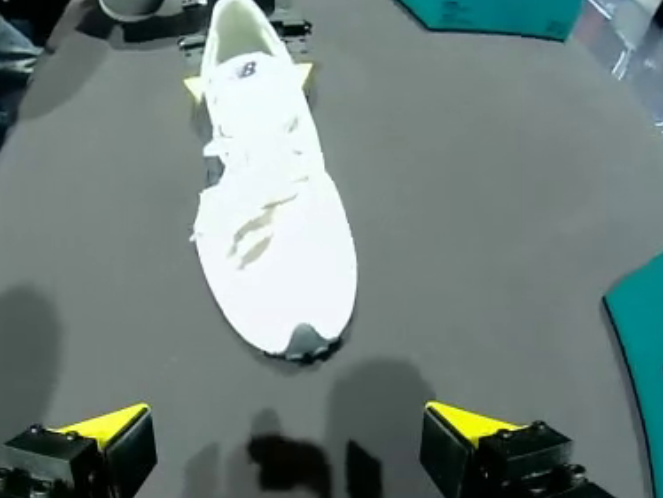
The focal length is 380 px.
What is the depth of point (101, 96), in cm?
39.9
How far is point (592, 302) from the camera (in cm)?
24.8
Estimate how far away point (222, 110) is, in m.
0.234
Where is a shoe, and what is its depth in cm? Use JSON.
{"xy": [273, 241], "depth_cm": 22.0}
